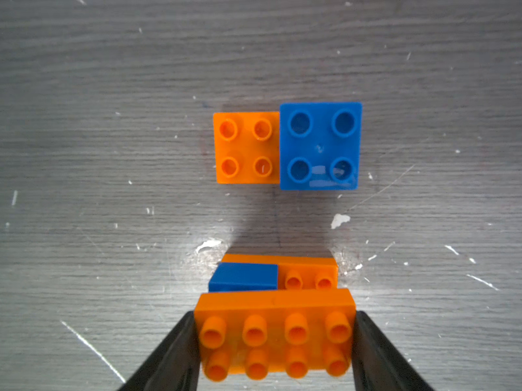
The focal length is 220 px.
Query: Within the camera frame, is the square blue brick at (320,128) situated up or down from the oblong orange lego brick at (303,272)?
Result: Up
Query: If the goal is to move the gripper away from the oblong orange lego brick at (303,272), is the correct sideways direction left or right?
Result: Left
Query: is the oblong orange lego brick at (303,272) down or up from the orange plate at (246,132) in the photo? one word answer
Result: Down
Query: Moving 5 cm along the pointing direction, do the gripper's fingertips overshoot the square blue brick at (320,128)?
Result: Yes
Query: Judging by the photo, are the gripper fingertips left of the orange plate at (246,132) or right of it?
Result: Right
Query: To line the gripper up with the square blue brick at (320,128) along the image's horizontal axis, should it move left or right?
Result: Right
